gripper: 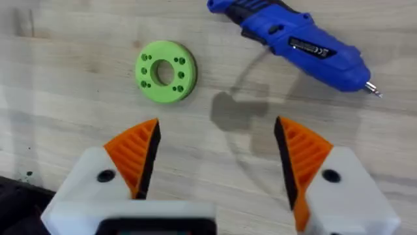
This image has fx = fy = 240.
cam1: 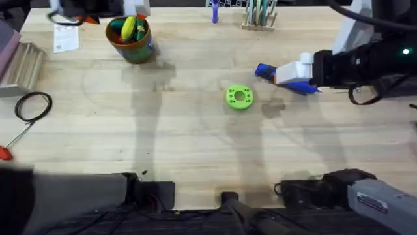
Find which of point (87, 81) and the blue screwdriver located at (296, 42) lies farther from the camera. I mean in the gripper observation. Point (87, 81) is further away.
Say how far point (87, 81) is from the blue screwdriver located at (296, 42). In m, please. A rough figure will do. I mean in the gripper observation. Around 0.33 metres.
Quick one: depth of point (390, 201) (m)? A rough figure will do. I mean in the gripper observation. Approximately 0.31 metres.
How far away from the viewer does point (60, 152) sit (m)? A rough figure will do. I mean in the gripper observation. 0.45 metres, roughly.
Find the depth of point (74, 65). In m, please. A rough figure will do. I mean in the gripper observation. The camera is 0.40 metres from point (74, 65).
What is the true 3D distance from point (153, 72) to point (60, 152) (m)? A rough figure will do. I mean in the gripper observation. About 0.26 metres apart.
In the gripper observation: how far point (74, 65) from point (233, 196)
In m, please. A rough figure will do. It's about 0.34 metres.
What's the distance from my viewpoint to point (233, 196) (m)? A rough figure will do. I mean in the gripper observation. The depth is 0.37 metres.
